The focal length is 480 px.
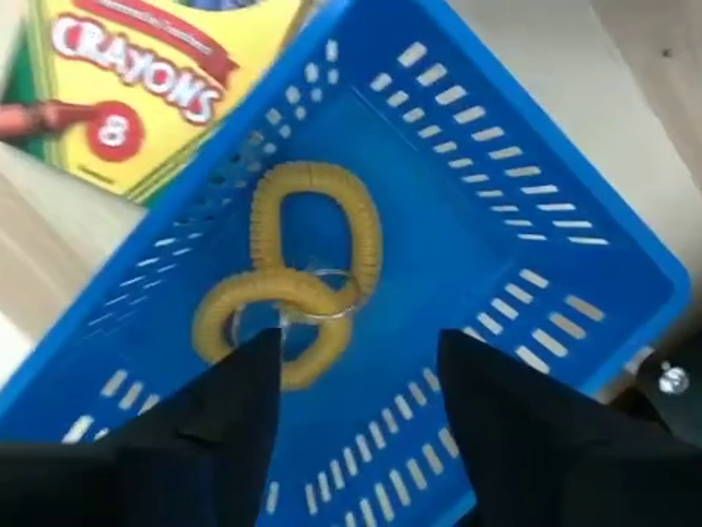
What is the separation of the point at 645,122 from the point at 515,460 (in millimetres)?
147

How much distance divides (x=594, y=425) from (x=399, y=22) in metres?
0.09

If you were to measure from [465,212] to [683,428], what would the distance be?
107mm

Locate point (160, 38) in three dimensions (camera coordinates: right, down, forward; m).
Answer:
(-0.056, -0.066, 0.136)

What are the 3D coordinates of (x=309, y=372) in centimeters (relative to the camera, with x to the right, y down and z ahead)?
(-1.5, 3.7, 16.2)

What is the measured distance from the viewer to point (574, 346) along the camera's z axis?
13.8cm

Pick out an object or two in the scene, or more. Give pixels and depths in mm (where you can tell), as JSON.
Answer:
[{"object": "blue tray", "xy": [508, 220], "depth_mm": 161}, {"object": "crayon box", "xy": [133, 81], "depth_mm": 138}, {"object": "yellow rubber band", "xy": [293, 277]}]

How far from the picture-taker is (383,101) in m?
0.15

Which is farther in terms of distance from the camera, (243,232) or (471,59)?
(243,232)

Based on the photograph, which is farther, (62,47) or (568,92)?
(568,92)

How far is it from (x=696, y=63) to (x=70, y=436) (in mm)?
233

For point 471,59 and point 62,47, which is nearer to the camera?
point 471,59

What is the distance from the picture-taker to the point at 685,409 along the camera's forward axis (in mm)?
172

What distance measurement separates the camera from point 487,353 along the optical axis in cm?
9.1

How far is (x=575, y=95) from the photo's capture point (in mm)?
166

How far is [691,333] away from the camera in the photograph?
0.629 ft

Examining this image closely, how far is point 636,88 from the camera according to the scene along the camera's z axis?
0.553 feet

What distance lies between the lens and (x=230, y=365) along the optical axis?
0.267 feet
